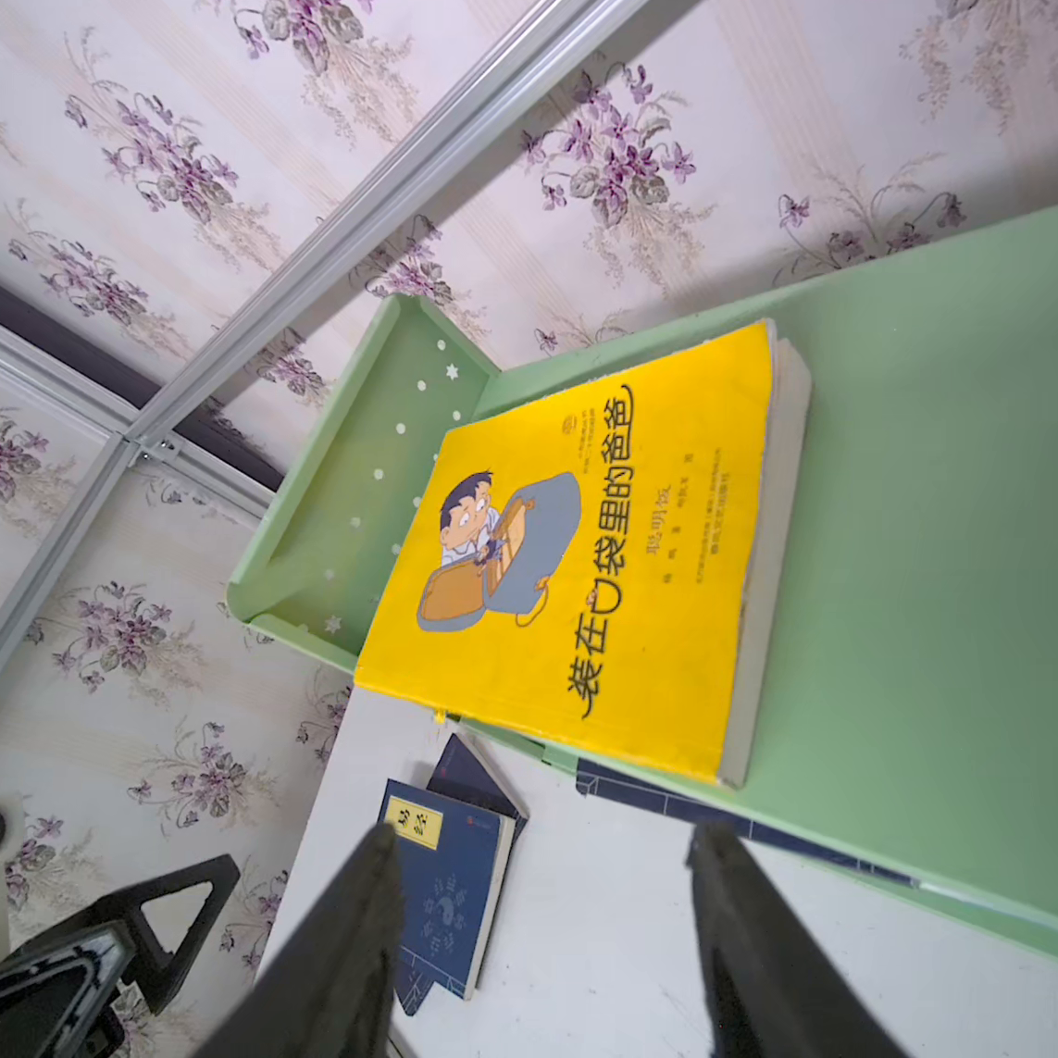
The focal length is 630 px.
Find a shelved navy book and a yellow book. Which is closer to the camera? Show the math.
Shelved navy book: pixel (455, 820), depth ≈ 58.7 cm
Yellow book: pixel (572, 620), depth ≈ 23.3 cm
Depths: 23.3 < 58.7
Closer to the camera: yellow book
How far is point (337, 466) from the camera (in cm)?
34.0
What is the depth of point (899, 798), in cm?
15.1
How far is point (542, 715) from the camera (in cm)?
22.3
